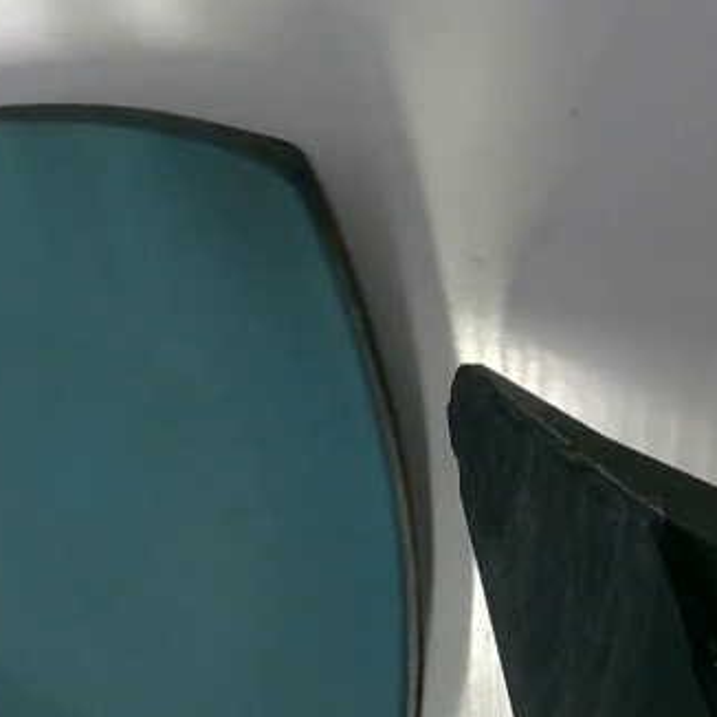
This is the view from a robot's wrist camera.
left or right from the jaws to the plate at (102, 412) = left
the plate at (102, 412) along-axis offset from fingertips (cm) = 2.5
